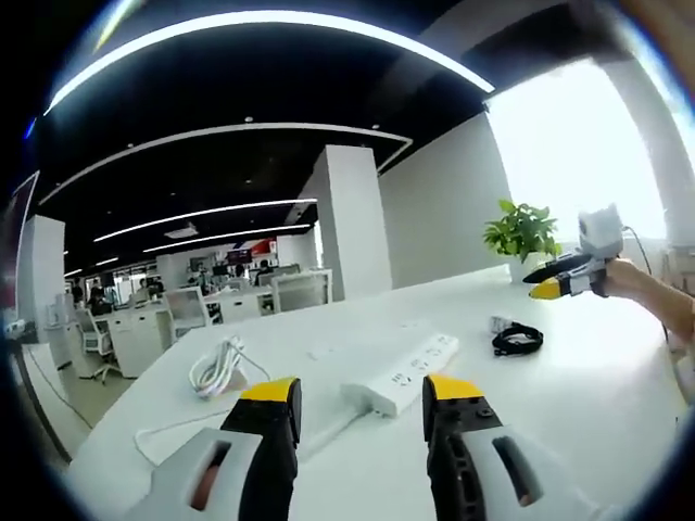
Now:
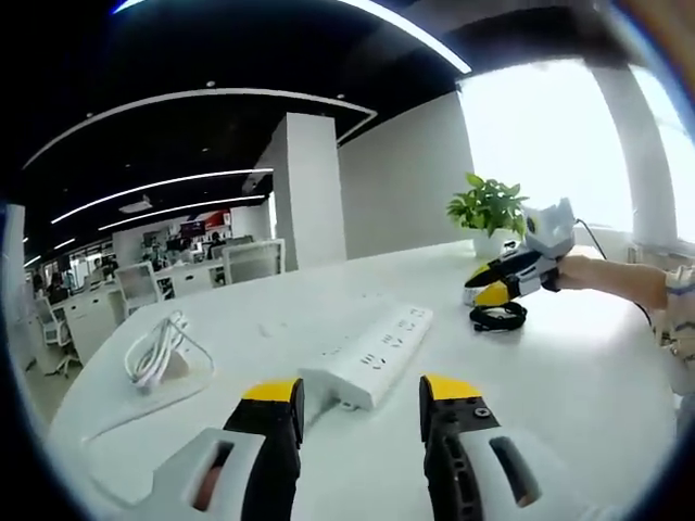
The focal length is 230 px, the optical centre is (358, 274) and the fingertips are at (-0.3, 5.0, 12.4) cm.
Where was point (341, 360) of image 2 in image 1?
[375, 378]
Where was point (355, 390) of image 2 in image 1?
[384, 401]
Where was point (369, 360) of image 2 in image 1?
[398, 379]
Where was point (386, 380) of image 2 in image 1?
[410, 395]
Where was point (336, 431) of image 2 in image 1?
[363, 436]
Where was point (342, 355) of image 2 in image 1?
[376, 374]
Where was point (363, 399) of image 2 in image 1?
[389, 408]
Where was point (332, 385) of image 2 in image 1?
[367, 397]
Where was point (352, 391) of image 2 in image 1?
[382, 401]
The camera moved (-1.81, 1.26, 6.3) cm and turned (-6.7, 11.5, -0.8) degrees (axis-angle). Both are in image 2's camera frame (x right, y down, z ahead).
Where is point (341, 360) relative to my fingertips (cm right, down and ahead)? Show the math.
Match in image 1: (375, 378)
Lens distortion: too large to triangulate
Depth ≈ 21.4 cm
Right of the camera ≈ -1.6 cm
Down from the camera ≈ 8.5 cm
From the fingertips = (right, down, depth) - fingertips = (-1.6, 8.5, 21.4) - (-0.3, 5.0, 12.4) = (-1.3, 3.5, 9.0) cm
Between the fingers? no
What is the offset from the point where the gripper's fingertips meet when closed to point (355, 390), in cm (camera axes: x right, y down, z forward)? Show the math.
Match in image 1: (384, 401)
Lens distortion: too large to triangulate
Depth ≈ 18.3 cm
Right of the camera ≈ -0.2 cm
Down from the camera ≈ 10.2 cm
From the fingertips = (right, down, depth) - fingertips = (-0.2, 10.2, 18.3) - (-0.3, 5.0, 12.4) = (0.1, 5.2, 5.9) cm
Between the fingers? no
